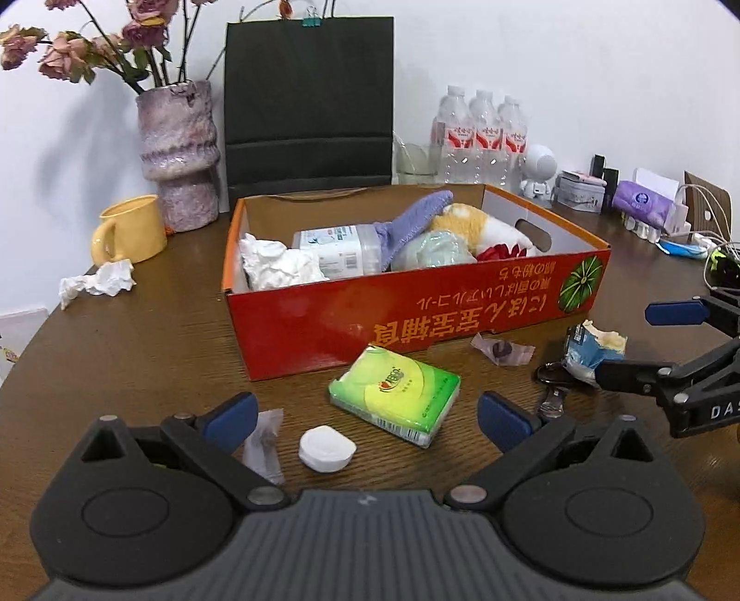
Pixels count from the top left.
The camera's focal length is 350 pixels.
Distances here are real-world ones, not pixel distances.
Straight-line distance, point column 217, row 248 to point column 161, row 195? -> Somewhere around 0.173 metres.
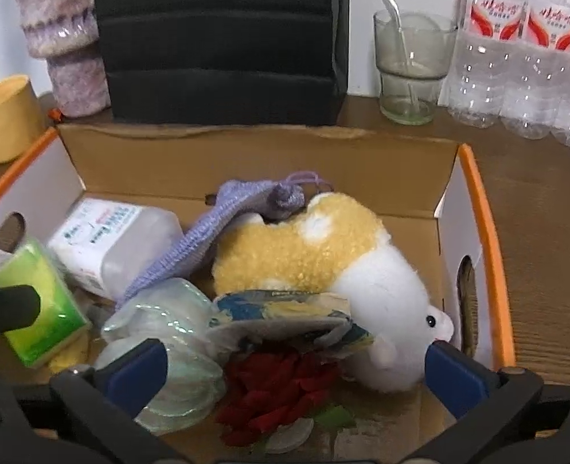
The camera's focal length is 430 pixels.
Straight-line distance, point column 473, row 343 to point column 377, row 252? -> Somewhere around 0.071 metres.
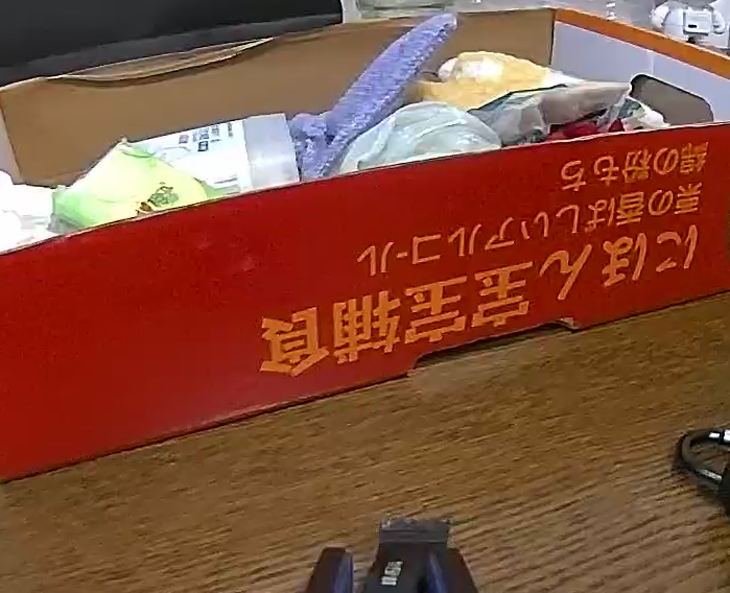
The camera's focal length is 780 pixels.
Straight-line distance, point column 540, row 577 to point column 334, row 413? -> Somewhere around 0.084 metres.
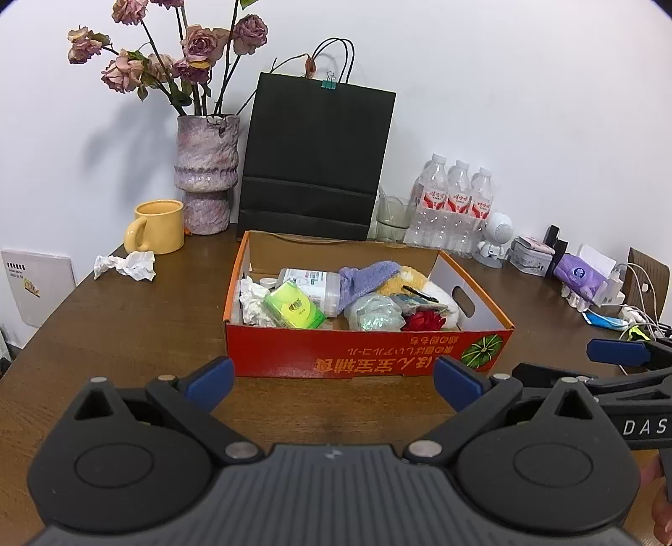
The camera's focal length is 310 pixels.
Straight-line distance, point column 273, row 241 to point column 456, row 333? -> Somewhere around 0.300 metres.
